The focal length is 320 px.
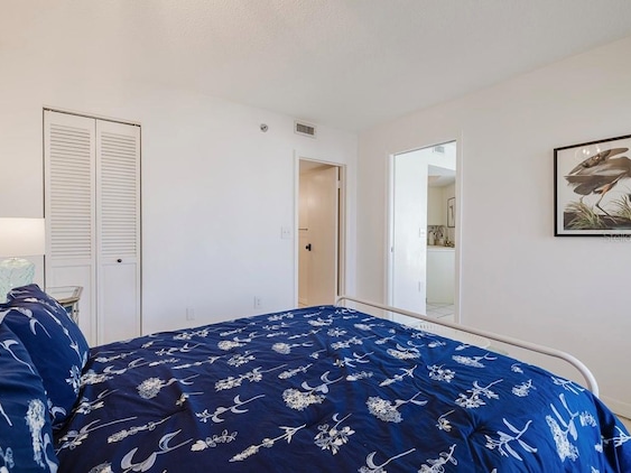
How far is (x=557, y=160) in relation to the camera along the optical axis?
257cm

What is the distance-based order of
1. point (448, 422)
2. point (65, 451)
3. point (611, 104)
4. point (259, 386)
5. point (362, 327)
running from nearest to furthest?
point (65, 451)
point (448, 422)
point (259, 386)
point (362, 327)
point (611, 104)

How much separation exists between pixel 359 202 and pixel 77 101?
3148 mm

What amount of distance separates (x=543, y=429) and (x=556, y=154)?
2324mm

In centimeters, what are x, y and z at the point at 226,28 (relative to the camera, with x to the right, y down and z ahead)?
(-58, -136, 208)

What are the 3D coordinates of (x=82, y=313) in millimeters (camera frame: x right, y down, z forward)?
(-1904, 627, 2545)

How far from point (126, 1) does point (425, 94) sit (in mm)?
2521

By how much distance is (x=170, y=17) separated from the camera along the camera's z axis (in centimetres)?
197

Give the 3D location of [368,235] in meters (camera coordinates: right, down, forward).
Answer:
(0.67, -0.01, 4.21)

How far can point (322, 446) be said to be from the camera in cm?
85

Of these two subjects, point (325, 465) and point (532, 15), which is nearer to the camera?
point (325, 465)

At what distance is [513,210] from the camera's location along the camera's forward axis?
2832mm

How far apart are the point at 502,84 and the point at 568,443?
284 centimetres

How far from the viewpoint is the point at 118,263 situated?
107 inches

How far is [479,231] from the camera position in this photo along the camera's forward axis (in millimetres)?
3065

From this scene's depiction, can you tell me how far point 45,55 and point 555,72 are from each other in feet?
12.8

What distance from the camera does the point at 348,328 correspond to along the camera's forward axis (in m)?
1.86

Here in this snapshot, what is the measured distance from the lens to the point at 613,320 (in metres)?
2.33

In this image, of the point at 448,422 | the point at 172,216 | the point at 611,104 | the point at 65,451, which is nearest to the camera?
the point at 65,451

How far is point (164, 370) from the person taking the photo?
1.25 meters

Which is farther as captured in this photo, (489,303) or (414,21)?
(489,303)

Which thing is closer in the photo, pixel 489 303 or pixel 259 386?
pixel 259 386

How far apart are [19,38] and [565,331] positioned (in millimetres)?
4488
